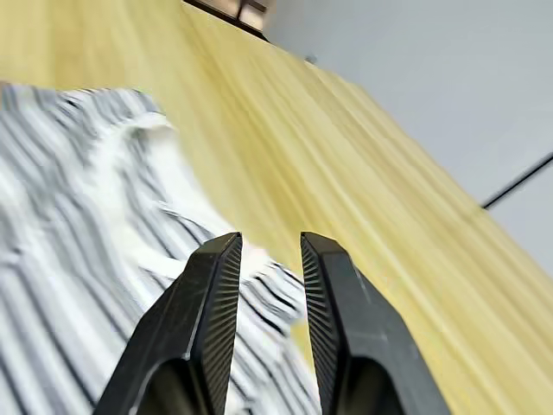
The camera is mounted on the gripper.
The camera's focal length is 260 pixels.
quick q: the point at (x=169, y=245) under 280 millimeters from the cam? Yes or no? yes
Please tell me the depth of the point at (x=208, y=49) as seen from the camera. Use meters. about 0.444 meters
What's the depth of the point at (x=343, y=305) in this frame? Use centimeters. about 6.1 centimeters
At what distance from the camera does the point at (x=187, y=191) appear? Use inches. about 8.5 inches
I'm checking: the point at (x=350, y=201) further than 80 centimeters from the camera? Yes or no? no
